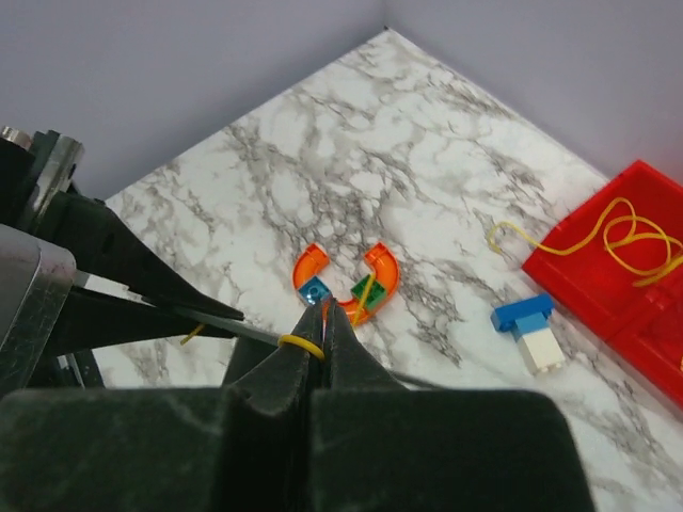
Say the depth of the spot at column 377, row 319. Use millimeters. 529 mm
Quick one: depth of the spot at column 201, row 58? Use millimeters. 657 mm
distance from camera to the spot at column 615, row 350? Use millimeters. 452 mm
